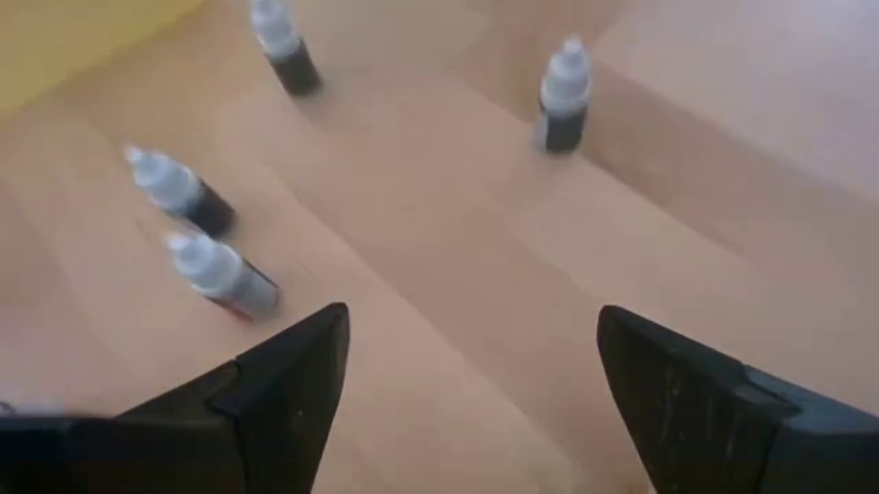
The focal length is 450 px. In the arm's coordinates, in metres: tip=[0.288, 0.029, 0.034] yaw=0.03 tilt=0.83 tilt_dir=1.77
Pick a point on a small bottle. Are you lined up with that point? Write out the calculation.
Small bottle: at (181, 194)
Where the gripper would land if lowered vertically: (493, 360)
Offset right in the picture ≈ -0.108 m
Offset up in the picture ≈ 0.056 m
Picture right, in the arm's axes = (cos(yaw), sin(yaw)) = (cos(0.03), sin(0.03)) = (1.000, 0.030)
Picture up, in the arm's axes = (-sin(yaw), cos(yaw)) = (-0.030, 1.000)
Move = offset right × picture right + offset up × picture up = -0.108 × (1.000, 0.030) + 0.056 × (-0.030, 1.000) = (-0.110, 0.053) m
Goal = tip + move = (0.288, 0.029) + (-0.110, 0.053) = (0.178, 0.082) m
Distance to move = √((-0.110)² + 0.053²) = 0.122 m
Lined up (within 0.02 m)? 0.122 ≥ 0.02, so no
